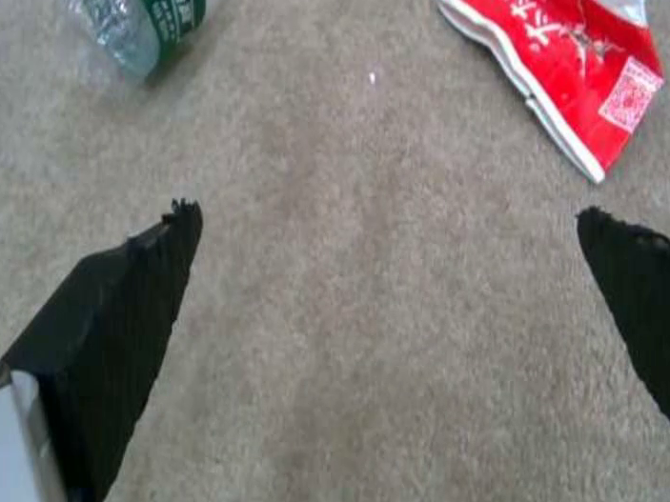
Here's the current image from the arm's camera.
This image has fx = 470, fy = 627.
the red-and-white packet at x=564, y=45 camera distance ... 334 mm.
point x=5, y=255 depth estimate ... 289 mm.
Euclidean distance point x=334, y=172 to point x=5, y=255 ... 204 mm.
